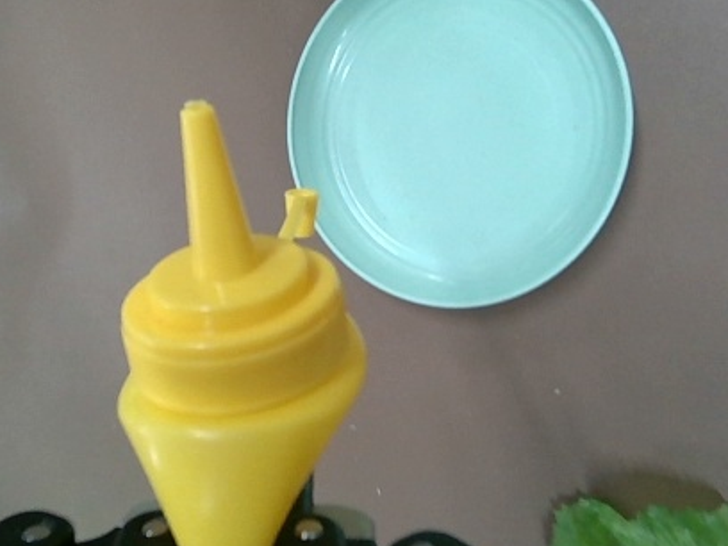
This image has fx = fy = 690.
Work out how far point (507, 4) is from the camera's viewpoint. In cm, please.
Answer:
36.6 cm
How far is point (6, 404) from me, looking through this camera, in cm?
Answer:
65.2 cm
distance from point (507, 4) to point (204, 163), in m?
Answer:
0.304 m
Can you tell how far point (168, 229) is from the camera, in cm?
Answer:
51.8 cm
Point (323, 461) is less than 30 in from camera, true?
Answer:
yes
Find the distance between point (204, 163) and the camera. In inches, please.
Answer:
4.3 in
